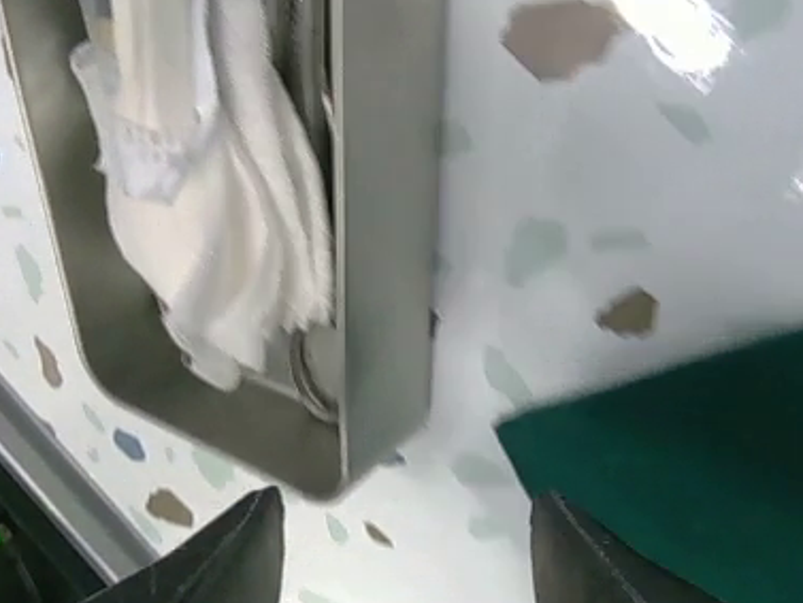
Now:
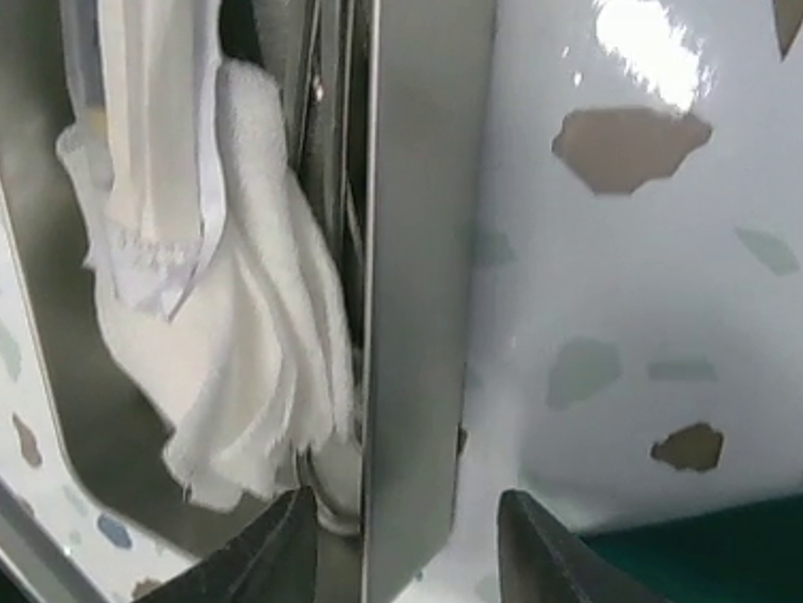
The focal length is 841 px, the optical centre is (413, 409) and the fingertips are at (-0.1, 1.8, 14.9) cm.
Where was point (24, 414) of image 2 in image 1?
[45, 335]
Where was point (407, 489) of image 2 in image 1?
[384, 375]
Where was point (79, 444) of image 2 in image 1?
[95, 344]
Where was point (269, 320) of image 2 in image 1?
[256, 202]
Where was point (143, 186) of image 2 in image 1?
[145, 81]
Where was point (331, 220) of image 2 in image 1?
[310, 115]
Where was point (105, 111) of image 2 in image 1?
[112, 20]
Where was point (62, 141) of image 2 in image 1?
[76, 57]
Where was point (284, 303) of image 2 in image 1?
[269, 187]
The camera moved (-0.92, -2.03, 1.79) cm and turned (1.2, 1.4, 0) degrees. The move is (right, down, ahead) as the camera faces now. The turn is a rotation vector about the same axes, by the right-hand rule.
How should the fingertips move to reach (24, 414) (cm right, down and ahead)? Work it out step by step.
In image 1: (45, 335)
Lens distortion: small
Corrected for the turn = (45, 335) rotated by (-1.2, -1.4, 0) degrees = (21, 352)
Parallax in y = 352 - 414 = -62 px
Pixels from centre = 352 - 409 = -57 px
Depth = (focal length * move down - pixels from centre * move ahead) / parallax = (841 * (-2.03) - (-57) * 1.79) / (-62) = (-1707.23 - (-102.03)) / (-62) = -1605.2 / (-62) = 25.9 cm
Right of the camera = (x - centre x) * depth / focal length = (24 - 413) * 25.9 / 841 = -12.0 cm
Down from the camera = (y - centre y) * depth / focal length = (414 - 409) * 25.9 / 841 = 0.2 cm
Offset = (right, down, depth) - fingertips = (-12.0, 0.2, 25.9) - (-0.1, 1.8, 14.9) = (-11.9, -1.6, 11.0) cm
Would closing now pinch that exact spot? no
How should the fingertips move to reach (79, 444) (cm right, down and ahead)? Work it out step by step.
In image 1: (95, 344)
Lens distortion: small
Corrected for the turn = (95, 344) rotated by (-1.2, -1.4, 0) degrees = (72, 361)
Parallax in y = 361 - 444 = -83 px
Pixels from centre = 361 - 409 = -48 px
Depth = (focal length * move down - pixels from centre * move ahead) / parallax = (841 * (-2.03) - (-48) * 1.79) / (-83) = (-1707.23 - (-85.92)) / (-83) = -1621.31 / (-83) = 19.5 cm
Right of the camera = (x - centre x) * depth / focal length = (79 - 413) * 19.5 / 841 = -7.7 cm
Down from the camera = (y - centre y) * depth / focal length = (444 - 409) * 19.5 / 841 = 0.8 cm
Offset = (right, down, depth) - fingertips = (-7.7, 0.8, 19.5) - (-0.1, 1.8, 14.9) = (-7.6, -1.0, 4.6) cm
Would closing now pinch that exact spot? no
